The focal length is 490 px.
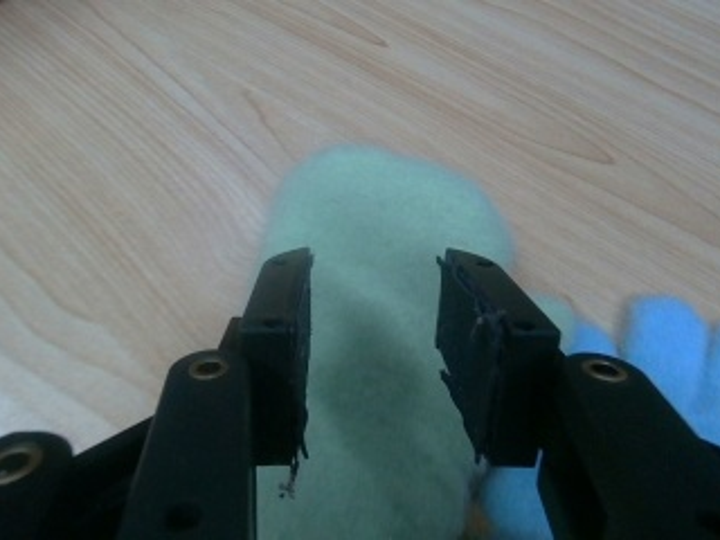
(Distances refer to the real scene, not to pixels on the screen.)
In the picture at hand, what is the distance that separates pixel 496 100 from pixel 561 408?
151 mm

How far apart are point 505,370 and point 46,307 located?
0.424 ft

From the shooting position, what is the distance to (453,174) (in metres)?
0.170

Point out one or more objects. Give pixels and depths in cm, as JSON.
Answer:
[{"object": "green glove", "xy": [381, 372], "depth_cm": 11.1}, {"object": "blue glove", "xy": [707, 361], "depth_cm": 13.5}]

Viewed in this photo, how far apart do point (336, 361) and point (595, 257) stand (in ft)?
0.308

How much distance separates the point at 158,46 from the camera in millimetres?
193

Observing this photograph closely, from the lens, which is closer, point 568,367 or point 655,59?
point 568,367

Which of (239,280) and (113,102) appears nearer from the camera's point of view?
(239,280)

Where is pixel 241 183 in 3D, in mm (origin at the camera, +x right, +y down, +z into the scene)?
(-40, -29, 163)

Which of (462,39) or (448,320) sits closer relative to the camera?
(448,320)

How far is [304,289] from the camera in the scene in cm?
8.7

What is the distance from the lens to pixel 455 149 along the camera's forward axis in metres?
0.176

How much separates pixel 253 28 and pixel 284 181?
8.3 centimetres

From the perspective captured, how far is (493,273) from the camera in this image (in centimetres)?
9.2

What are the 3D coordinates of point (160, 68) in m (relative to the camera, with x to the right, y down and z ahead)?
(-0.079, -0.079, 0.187)

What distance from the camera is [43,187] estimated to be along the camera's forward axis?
15.6 centimetres

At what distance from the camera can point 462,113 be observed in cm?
18.6

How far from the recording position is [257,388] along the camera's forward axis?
0.073m
